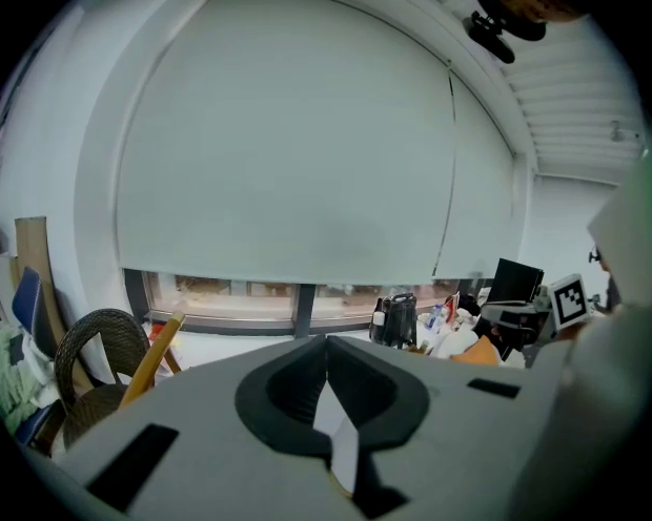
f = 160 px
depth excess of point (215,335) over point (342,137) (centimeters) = 13.6
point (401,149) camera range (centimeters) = 64.4
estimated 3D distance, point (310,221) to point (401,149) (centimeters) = 58.3
